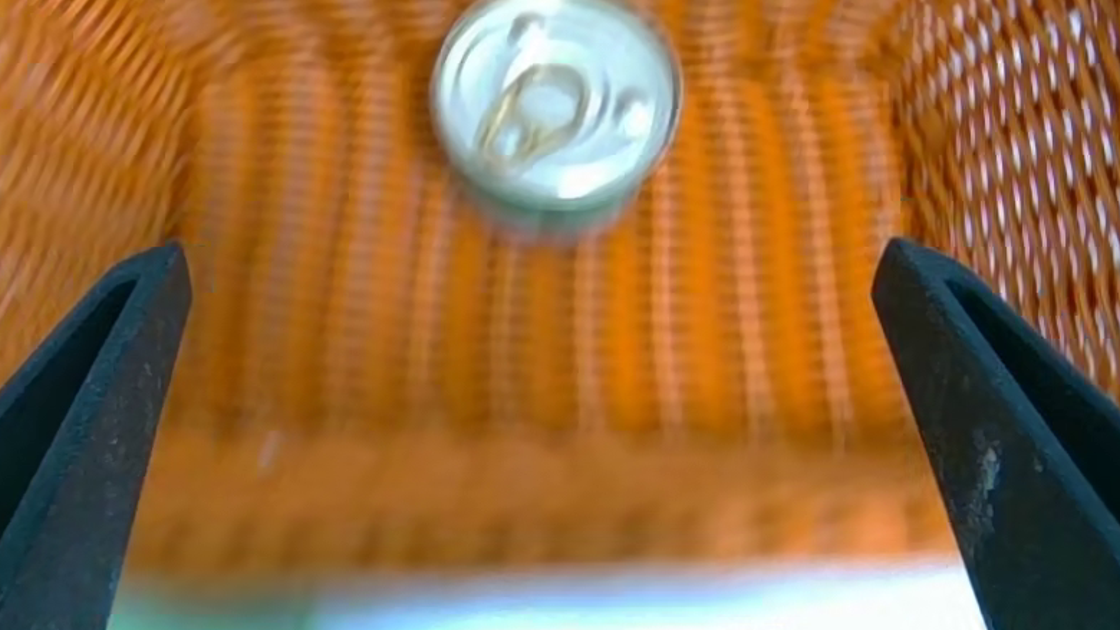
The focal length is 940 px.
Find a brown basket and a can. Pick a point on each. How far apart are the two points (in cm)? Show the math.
Brown basket: at (476, 402), depth ≈ 27.0 cm
Can: at (559, 76), depth ≈ 28.0 cm
Difference in the image plane ≈ 10.0 cm
Depth difference = 28.0 − 27.0 = 1.0 cm
Total distance = √(difference in the image plane² + depth difference²) = √(10.0² + 1.0²) = 10.0 cm
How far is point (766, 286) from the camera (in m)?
0.28
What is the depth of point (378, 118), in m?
0.30
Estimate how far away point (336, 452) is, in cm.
25.2
